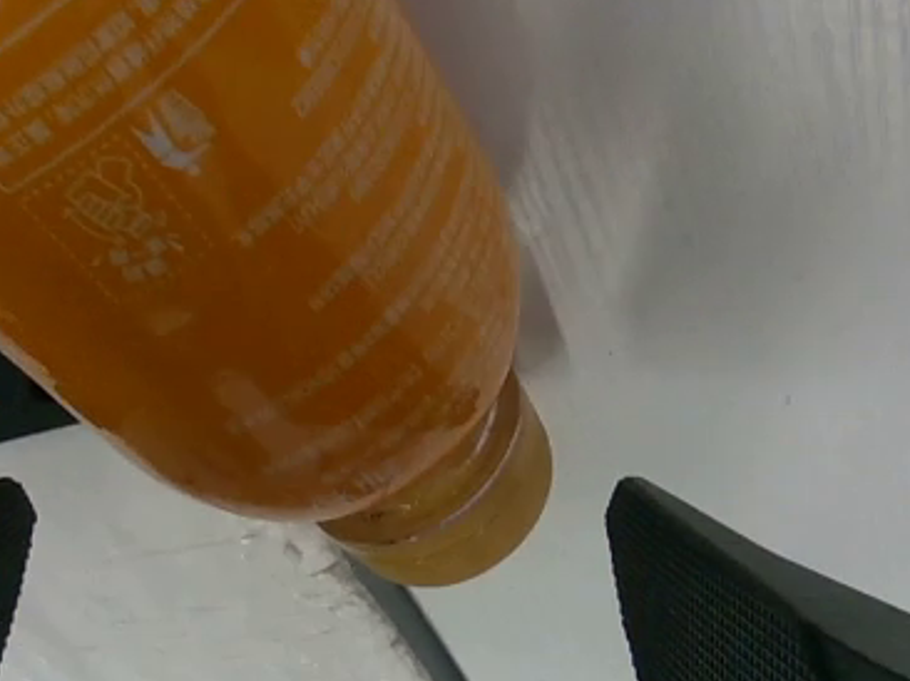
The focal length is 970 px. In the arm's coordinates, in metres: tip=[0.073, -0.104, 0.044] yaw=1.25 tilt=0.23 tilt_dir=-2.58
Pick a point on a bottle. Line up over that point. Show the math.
Bottle: at (105, 75)
Where the gripper would land: (309, 528)
Error right in the image ≈ -0.010 m
Error up in the image ≈ 0.082 m
Image right, in the arm's axes = (cos(yaw), sin(yaw)) = (cos(1.25), sin(1.25)) = (0.315, 0.949)
Image up, in the arm's axes = (-sin(yaw), cos(yaw)) = (-0.949, 0.315)
Move = error right × image right + error up × image up = -0.010 × (0.315, 0.949) + 0.082 × (-0.949, 0.315) = (-0.081, 0.016) m
New position = tip + move = (0.073, -0.104) + (-0.081, 0.016) = (-0.008, -0.088) m
Distance to move = √((-0.081)² + 0.016²) = 0.083 m
Lined up before the move (within 0.02 m)? 0.083 ≥ 0.02, so no
